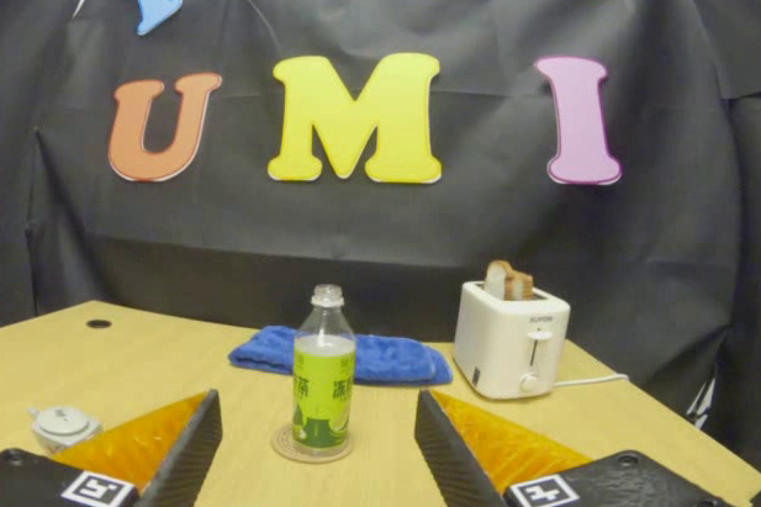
required jaw opening for the bottle (m) ... 0.057
far object the round coaster vs the teapot ... round coaster
